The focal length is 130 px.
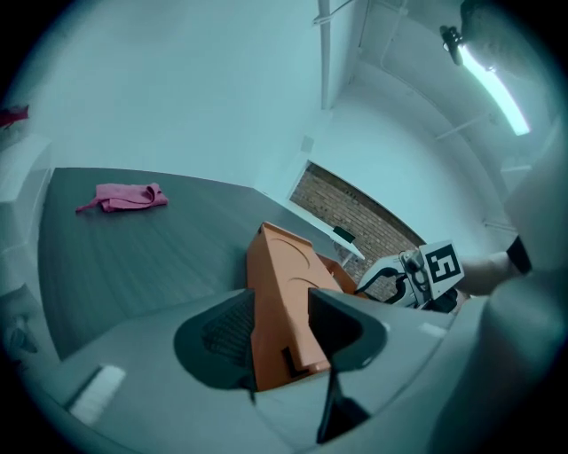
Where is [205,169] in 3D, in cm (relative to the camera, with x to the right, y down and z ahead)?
(-36.5, -27.5, 57.7)

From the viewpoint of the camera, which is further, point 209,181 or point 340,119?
point 340,119

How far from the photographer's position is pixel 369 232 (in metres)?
1.720

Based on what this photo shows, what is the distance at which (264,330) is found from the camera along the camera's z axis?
0.355ft

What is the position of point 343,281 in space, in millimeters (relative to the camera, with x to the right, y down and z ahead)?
(167, 147, 319)

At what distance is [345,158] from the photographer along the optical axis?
1511 mm

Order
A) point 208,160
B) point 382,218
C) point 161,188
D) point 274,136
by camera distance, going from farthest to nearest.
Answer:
point 382,218 → point 274,136 → point 208,160 → point 161,188

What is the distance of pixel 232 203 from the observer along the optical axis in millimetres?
508

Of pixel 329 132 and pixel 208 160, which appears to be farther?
pixel 329 132

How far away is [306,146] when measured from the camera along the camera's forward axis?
1.525 metres

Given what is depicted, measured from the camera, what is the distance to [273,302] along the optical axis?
0.121 meters

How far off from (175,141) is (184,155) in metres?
0.075

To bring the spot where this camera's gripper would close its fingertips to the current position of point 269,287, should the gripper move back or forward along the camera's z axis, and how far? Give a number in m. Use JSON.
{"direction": "forward", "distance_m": 0.030}

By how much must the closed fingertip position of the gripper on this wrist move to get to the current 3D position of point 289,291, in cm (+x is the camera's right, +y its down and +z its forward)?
(0.2, 1.4, 2.0)

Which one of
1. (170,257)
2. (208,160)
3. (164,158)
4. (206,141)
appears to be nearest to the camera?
(170,257)

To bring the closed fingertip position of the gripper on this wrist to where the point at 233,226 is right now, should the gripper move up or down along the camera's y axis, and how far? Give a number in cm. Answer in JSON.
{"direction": "up", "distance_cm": 5.2}

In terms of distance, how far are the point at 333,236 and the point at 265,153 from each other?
92.0cm

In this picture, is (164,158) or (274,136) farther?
(274,136)

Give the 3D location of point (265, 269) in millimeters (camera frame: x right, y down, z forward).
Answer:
(-19, 55, 167)

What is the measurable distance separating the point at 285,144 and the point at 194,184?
1000mm

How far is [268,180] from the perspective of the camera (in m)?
1.320

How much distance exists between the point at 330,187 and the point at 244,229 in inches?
66.66

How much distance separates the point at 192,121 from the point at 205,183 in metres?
0.270

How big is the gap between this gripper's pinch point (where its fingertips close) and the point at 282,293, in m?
0.017

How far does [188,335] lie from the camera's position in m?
0.037

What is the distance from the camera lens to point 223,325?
56 mm

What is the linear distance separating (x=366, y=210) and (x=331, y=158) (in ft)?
2.847
